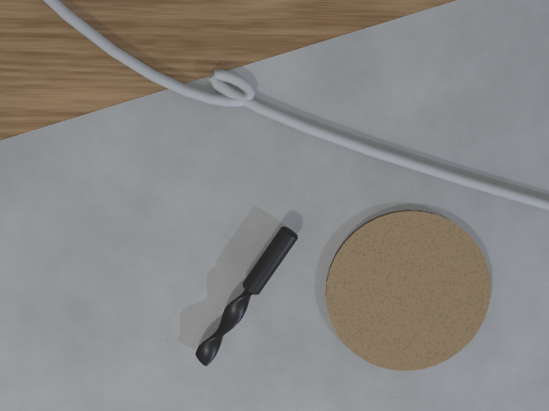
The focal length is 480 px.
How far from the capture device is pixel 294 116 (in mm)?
279

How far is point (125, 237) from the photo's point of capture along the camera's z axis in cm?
29.5

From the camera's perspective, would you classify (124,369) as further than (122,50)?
Yes

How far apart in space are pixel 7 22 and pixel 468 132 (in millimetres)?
269

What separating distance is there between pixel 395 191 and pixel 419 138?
1.35 inches

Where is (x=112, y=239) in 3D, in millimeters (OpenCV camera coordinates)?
(-96, 20, 296)

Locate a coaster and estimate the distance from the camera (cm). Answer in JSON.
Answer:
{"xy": [408, 290], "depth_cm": 28.8}

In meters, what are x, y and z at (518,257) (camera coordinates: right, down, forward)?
(0.151, 0.032, 0.285)

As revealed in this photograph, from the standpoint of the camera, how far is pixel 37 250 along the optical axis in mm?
299

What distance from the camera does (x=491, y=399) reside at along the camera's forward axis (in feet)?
0.986

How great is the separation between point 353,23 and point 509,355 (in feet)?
0.745

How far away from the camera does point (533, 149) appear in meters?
0.275

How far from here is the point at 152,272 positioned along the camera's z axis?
298mm

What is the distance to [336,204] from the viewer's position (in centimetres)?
28.6

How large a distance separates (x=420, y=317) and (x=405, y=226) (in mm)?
58

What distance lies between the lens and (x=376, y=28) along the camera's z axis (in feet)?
0.883
